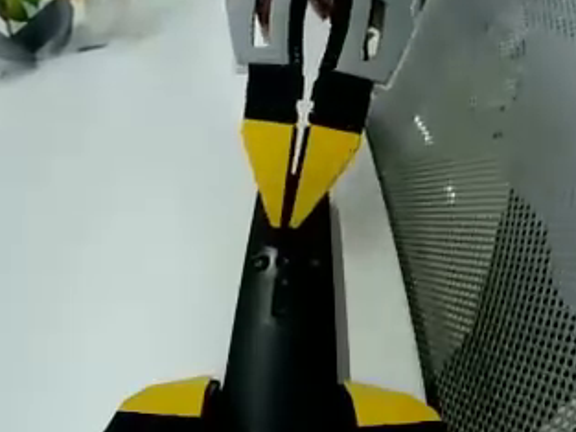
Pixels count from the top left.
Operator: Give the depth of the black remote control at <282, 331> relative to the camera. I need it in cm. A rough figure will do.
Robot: Roughly 14 cm
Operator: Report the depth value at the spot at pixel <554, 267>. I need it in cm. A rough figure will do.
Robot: Roughly 12 cm
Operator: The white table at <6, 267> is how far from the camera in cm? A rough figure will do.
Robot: Roughly 17 cm
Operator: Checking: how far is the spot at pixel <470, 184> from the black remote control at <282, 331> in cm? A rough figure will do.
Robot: Roughly 12 cm
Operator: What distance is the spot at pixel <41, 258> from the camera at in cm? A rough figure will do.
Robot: Roughly 18 cm
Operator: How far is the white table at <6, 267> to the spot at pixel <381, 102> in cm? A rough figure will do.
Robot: Roughly 28 cm
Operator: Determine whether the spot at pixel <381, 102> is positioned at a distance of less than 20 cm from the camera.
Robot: Nope
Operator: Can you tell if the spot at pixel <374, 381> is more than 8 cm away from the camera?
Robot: Yep
